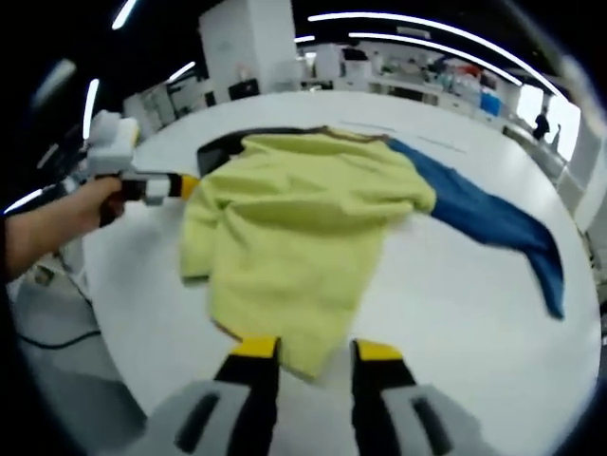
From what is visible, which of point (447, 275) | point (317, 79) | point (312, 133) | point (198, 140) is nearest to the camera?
point (447, 275)

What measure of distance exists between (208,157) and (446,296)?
1.288ft

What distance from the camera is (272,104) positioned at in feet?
2.13

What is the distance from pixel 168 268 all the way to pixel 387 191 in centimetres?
24.1

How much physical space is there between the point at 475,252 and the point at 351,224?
5.27 inches

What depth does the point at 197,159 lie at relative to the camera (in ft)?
1.01

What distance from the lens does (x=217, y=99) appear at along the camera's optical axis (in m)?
2.17

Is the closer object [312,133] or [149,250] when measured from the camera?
[149,250]

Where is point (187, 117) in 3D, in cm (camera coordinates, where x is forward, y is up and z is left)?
(110.6, 104.4, 99.7)

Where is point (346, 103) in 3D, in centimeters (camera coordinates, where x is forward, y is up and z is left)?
(55.9, 50.9, -12.2)

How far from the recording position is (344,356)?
113 millimetres

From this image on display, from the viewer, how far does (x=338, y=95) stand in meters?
0.69

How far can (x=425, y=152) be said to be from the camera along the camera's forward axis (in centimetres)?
28.5

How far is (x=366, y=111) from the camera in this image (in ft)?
1.53

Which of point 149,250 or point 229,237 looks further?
point 149,250

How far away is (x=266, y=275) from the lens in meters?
0.15

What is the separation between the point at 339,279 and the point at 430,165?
23.8 centimetres

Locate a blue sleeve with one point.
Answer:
[493, 223]

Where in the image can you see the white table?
[446,313]

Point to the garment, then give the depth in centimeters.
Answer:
(294,228), 17.6 centimeters
